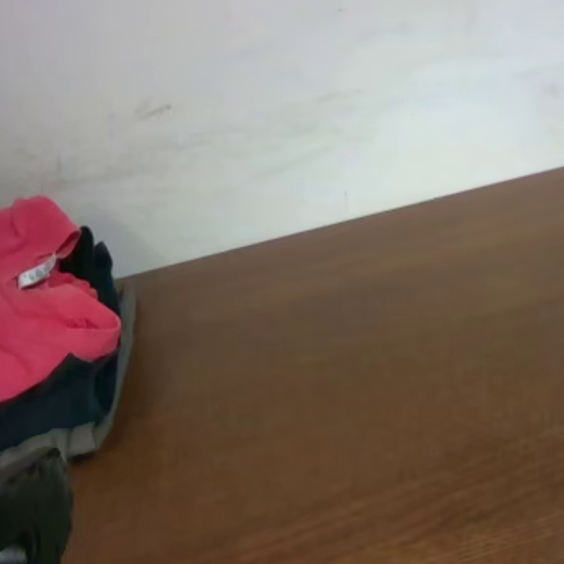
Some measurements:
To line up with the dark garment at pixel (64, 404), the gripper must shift left.
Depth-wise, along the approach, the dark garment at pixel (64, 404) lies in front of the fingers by 211 mm.
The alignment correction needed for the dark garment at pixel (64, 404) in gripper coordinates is 178 mm to the left and 155 mm down.
